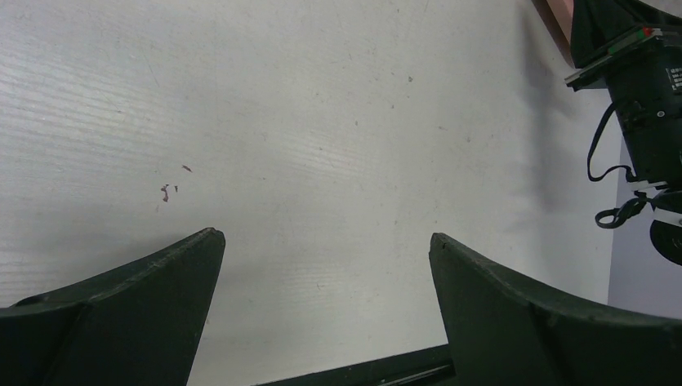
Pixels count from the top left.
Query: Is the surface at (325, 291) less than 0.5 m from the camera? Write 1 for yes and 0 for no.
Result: 1
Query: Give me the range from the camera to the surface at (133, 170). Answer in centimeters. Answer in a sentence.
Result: From the lens, the surface at (133, 170) is about 16.5 cm away.
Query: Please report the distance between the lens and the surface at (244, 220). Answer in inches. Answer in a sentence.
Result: The depth of the surface at (244, 220) is 7.9 in.
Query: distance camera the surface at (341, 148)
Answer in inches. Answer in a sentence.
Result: The surface at (341, 148) lies at roughly 9.5 in from the camera.
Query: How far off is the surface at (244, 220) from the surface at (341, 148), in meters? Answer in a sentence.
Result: Going straight from the surface at (341, 148) to the surface at (244, 220) covers 0.083 m.
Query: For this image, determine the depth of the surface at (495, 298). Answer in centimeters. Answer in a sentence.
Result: The surface at (495, 298) sits 8.7 cm from the camera.
